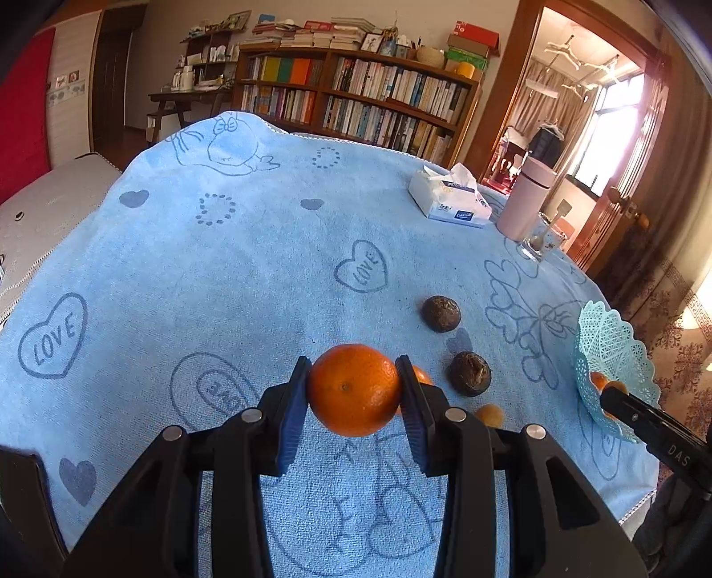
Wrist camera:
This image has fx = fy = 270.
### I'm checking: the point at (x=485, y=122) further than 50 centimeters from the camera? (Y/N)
Y

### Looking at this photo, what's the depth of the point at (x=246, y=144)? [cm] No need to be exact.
37 centimeters

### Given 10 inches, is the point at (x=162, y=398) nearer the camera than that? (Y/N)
Y

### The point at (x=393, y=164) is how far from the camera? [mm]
485 millimeters

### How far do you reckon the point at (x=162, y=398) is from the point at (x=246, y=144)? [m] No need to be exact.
0.39 meters

